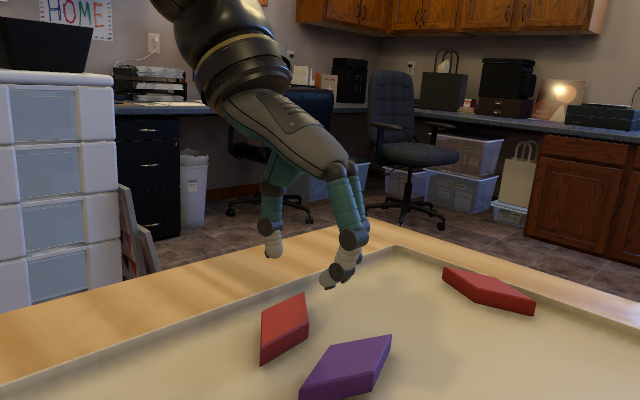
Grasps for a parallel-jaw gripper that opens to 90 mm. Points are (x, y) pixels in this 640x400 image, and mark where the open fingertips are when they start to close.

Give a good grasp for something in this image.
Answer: [[258, 317], [313, 346]]

